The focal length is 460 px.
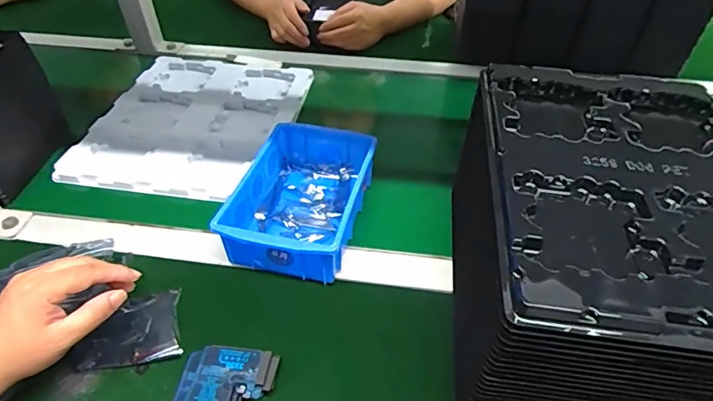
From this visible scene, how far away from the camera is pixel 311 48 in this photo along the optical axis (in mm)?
876

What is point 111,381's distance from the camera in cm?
41.8

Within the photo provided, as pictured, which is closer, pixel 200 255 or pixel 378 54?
pixel 200 255

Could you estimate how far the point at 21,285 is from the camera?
35.1 centimetres

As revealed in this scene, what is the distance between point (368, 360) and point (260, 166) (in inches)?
10.35

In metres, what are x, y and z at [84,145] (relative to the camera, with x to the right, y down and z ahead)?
(-0.383, -0.078, 0.655)

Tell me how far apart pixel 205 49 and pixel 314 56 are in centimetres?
21.2

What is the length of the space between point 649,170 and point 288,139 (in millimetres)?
403

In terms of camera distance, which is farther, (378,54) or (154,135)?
(378,54)

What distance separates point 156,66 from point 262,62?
0.591 feet

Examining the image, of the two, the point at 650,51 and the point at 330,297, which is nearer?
the point at 330,297

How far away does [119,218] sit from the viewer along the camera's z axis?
0.588 meters

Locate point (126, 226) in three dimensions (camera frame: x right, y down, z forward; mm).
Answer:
(-278, 31, 562)

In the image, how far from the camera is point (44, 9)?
3.519 feet

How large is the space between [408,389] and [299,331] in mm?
115

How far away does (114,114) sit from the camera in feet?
2.317

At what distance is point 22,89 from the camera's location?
0.607 m

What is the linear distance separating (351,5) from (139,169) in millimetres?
483

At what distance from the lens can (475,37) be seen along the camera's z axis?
830 millimetres

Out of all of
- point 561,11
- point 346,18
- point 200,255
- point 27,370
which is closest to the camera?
point 27,370

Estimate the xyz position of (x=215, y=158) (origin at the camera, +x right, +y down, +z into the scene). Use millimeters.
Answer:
(-198, -59, 652)

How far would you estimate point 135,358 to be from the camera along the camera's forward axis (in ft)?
1.398

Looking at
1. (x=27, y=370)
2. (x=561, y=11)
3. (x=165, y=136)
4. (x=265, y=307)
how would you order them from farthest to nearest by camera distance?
(x=561, y=11) → (x=165, y=136) → (x=265, y=307) → (x=27, y=370)
